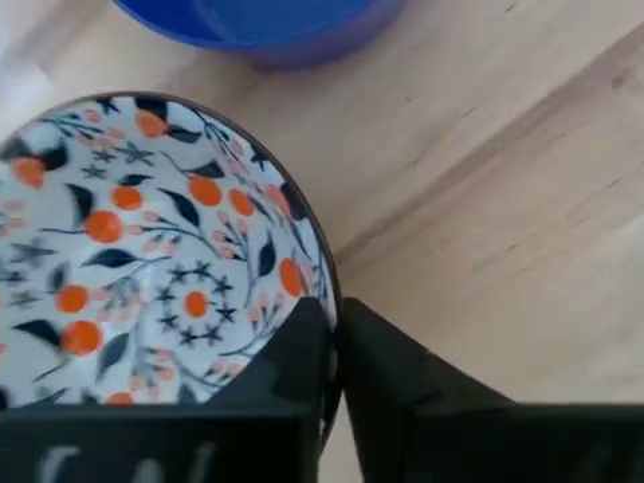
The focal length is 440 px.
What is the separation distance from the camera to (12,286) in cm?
13.8

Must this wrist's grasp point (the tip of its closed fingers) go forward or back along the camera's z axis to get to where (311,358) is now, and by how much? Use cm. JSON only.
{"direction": "back", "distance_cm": 3.7}

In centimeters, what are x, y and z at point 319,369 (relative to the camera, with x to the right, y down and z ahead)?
(0.0, 2.2, 7.4)

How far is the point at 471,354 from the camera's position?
14.8cm

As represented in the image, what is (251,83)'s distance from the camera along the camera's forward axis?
0.159 m

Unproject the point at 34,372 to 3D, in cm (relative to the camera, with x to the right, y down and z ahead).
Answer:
(-9.8, 4.4, 14.0)

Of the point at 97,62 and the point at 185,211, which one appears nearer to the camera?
the point at 185,211

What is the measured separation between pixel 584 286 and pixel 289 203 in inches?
3.98

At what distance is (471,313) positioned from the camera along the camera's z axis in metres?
0.147

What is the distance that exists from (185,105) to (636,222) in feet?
0.453

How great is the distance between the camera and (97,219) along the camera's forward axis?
14.4cm

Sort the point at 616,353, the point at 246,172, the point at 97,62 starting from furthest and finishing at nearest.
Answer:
the point at 97,62 > the point at 616,353 > the point at 246,172

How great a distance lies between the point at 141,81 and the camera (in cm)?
16.6

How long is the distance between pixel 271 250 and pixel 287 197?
0.034 metres

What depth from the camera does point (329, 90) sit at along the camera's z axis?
15.4 cm

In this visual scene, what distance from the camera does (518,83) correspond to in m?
0.145

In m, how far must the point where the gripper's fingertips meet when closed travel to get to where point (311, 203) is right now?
0.058

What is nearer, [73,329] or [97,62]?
[73,329]

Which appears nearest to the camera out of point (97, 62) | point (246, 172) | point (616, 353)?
point (246, 172)

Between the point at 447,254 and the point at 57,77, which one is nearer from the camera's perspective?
the point at 447,254

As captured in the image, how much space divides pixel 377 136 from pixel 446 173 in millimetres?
26

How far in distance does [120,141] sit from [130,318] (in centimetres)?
6.3

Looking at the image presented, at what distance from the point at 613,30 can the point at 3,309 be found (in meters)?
0.216

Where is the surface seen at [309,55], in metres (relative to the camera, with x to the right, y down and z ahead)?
(-0.004, -0.061, 0.143)

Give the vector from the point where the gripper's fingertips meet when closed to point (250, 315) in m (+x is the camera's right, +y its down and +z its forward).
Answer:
(-0.027, 0.004, 0.034)

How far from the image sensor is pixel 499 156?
14.6cm

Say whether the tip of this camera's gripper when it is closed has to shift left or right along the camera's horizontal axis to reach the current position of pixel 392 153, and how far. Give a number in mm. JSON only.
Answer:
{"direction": "right", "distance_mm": 21}
